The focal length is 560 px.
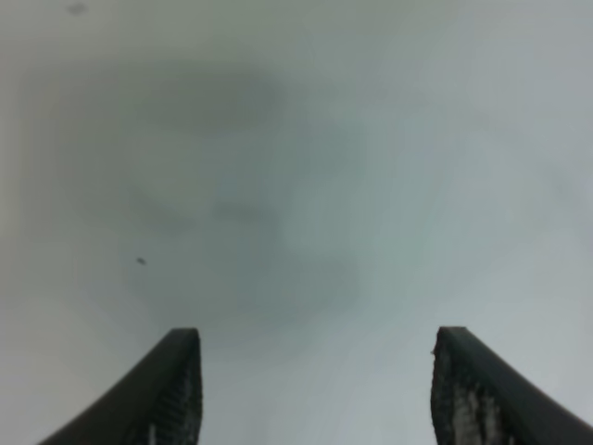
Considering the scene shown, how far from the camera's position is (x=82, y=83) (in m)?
0.256

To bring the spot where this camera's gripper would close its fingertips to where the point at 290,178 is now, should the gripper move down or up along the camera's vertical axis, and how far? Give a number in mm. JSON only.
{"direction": "up", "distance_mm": 50}

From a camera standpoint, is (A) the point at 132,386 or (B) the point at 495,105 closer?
(A) the point at 132,386

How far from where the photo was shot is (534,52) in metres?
0.251

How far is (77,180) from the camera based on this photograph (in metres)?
0.254

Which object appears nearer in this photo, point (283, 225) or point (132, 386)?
point (132, 386)

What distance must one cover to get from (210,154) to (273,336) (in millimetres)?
85

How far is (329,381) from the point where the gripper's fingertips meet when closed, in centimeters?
13.3

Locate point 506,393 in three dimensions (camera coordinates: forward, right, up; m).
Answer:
(0.090, 0.033, -0.027)

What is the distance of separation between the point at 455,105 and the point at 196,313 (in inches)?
5.77

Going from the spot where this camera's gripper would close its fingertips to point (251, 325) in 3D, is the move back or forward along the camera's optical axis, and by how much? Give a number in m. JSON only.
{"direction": "forward", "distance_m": 0.128}

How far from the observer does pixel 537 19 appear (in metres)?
0.252

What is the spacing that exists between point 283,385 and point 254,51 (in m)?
0.149

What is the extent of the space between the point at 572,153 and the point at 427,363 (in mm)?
111

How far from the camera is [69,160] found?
0.254 m

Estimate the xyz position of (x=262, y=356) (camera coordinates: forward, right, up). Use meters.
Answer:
(0.248, -0.016, -0.058)

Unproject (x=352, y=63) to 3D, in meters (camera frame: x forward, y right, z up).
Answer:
(0.253, 0.024, 0.071)

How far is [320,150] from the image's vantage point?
0.251 metres

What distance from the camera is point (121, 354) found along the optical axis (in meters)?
0.250

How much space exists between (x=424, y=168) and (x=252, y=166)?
0.076m

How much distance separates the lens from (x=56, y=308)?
251 mm

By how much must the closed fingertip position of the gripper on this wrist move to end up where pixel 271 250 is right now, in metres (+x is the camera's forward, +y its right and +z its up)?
(0.130, -0.015, 0.018)

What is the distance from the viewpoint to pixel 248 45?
255 millimetres

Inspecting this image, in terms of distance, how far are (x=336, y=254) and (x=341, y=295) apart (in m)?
0.018
